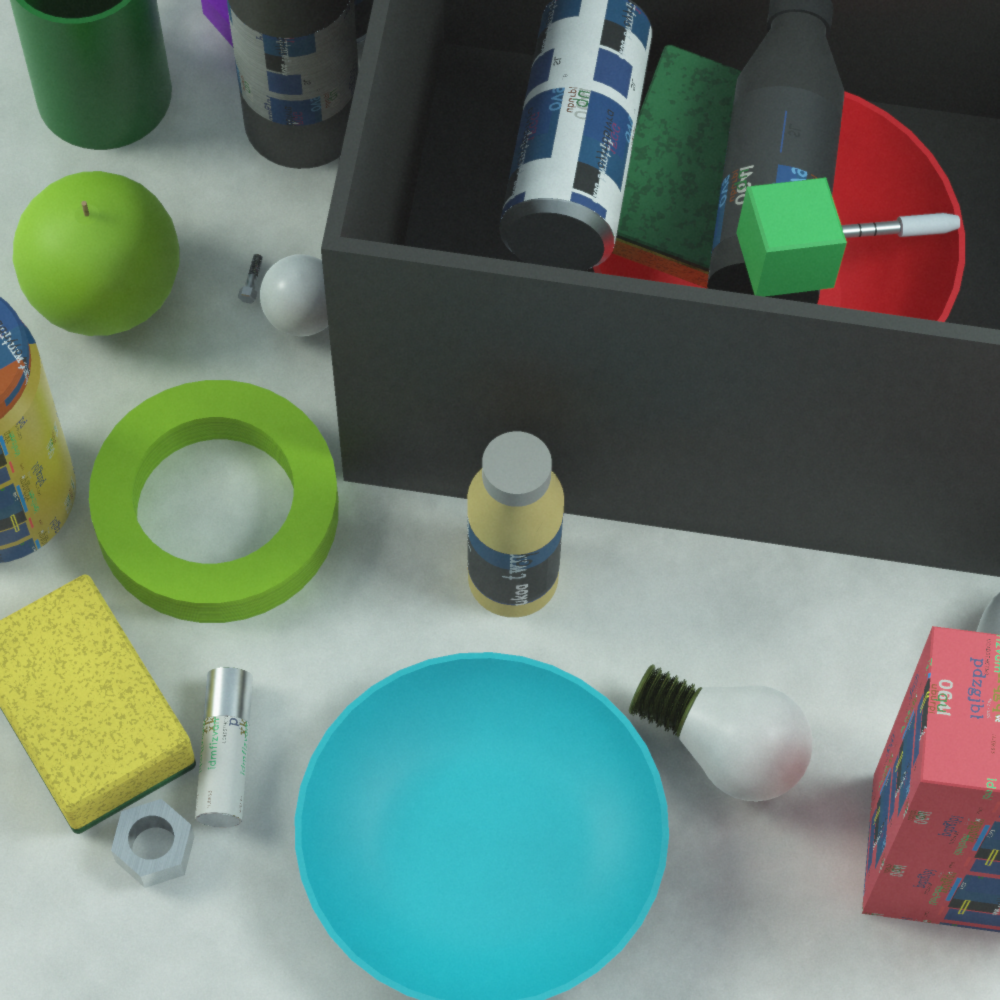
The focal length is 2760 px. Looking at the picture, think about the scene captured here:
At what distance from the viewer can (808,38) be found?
4.179 ft

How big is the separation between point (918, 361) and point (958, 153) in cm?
30.2

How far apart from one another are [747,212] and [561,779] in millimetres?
270

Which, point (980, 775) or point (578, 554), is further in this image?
point (578, 554)

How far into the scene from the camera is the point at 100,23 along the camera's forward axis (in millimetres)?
1304

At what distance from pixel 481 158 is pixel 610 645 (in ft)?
0.888

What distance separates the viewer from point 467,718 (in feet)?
4.136

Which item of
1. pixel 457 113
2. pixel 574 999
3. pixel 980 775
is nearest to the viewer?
pixel 980 775

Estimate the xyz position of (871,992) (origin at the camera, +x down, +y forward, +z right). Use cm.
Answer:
(21.7, 121.9, 16.4)

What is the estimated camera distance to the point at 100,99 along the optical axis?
1.359m

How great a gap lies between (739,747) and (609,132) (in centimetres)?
28.5

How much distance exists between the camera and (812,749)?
1.236 metres

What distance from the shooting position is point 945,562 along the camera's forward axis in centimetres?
129.9

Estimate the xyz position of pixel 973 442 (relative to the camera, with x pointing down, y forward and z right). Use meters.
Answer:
(-0.025, 1.186, 0.203)

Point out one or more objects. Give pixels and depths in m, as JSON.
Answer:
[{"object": "nut", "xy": [145, 821], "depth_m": 1.238}, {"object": "plug", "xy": [905, 226], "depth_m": 1.303}]

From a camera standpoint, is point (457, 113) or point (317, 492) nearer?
point (317, 492)

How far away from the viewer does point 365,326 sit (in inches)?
46.37

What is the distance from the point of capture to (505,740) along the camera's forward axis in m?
1.261
